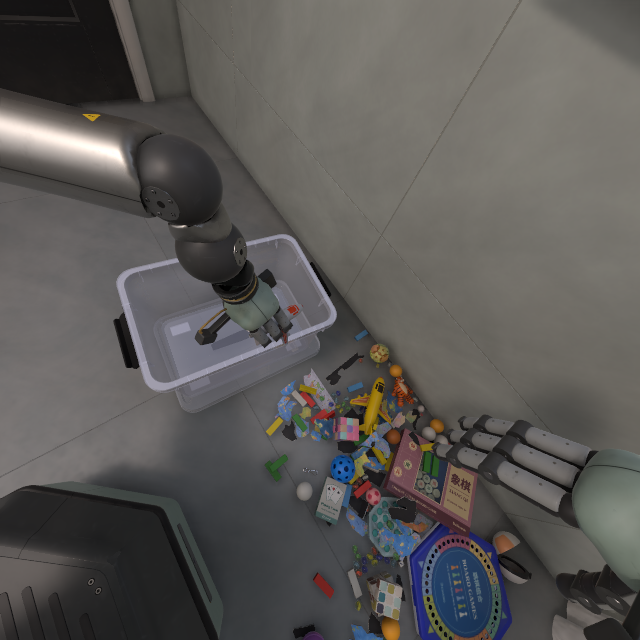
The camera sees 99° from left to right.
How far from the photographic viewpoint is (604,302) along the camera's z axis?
0.398 m

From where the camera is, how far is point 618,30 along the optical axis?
291 mm

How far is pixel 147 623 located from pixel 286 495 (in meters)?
0.345

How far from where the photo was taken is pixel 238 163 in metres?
1.167

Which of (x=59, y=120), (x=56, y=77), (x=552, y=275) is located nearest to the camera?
(x=59, y=120)

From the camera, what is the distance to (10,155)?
20.7cm

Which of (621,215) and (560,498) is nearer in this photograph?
(560,498)

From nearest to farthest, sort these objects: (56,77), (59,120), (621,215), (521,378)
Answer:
1. (59,120)
2. (621,215)
3. (521,378)
4. (56,77)

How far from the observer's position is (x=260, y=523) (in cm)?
64.3

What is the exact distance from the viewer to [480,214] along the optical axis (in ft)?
1.586

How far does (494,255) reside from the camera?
495mm

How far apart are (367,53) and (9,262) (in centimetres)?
107.3

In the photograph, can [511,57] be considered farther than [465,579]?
No

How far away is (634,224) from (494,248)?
0.554ft

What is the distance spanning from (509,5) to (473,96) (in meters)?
0.092

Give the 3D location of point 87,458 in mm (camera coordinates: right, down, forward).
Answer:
(-537, 320, 624)

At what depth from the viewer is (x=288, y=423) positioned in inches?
29.68

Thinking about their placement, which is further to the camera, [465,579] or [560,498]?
[465,579]

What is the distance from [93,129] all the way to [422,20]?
20.44 inches

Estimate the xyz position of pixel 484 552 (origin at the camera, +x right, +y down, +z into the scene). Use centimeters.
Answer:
(42.3, 59.9, 69.6)

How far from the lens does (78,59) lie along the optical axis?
1008 mm

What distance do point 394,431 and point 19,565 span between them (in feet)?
2.433

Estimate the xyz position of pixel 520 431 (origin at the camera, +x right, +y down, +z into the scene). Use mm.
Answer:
(174, 97, 235)
